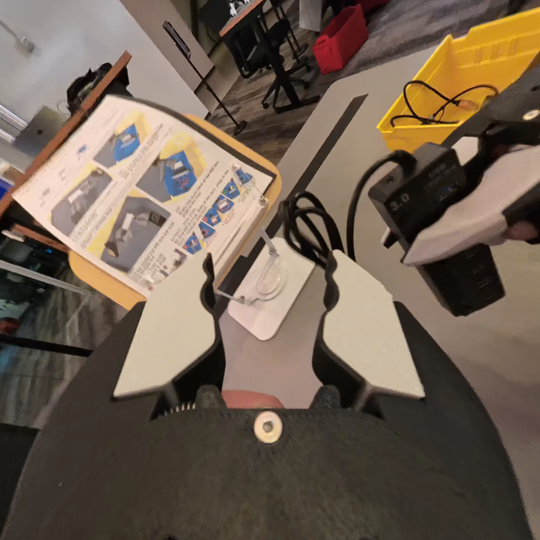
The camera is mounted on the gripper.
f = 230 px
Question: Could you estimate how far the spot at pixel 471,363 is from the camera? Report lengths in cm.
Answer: 27.4 centimetres

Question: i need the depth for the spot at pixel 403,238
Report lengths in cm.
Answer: 16.3 centimetres

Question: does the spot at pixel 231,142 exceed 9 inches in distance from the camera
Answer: yes

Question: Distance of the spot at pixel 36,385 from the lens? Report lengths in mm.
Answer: 3056 millimetres

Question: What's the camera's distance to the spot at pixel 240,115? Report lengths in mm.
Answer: 3420 millimetres

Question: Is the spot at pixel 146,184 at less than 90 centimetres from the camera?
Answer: yes

